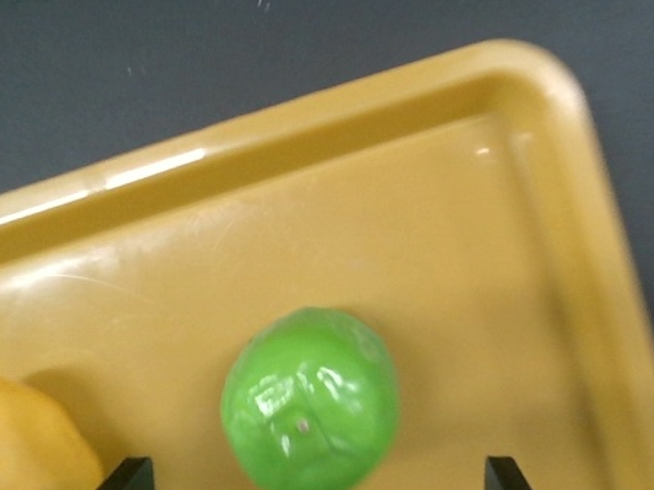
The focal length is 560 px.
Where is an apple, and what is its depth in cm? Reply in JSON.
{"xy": [310, 402], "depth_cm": 18.9}
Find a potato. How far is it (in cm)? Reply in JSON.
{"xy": [2, 460], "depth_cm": 21.2}
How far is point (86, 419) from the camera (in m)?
0.268
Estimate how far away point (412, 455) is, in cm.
26.8
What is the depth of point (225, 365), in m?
0.267
